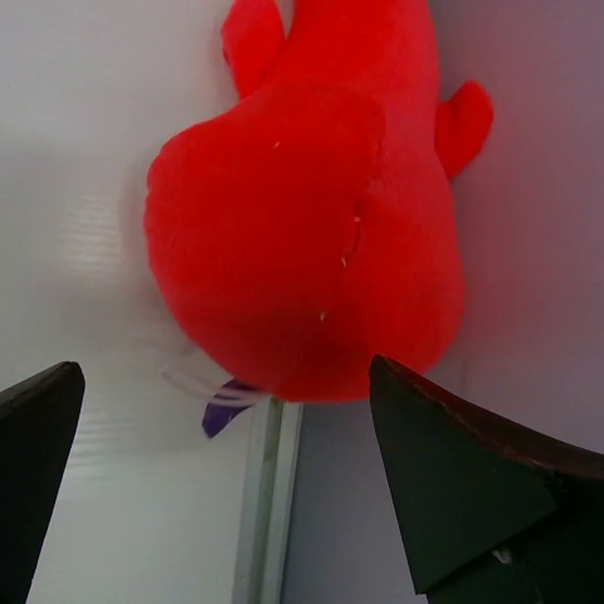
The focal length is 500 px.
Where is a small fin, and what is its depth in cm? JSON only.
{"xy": [254, 37], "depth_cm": 20.0}
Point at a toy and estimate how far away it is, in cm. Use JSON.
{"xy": [298, 219], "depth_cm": 15.1}
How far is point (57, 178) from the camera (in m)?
0.202
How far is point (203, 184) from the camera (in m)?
0.162
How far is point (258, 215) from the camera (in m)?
0.154
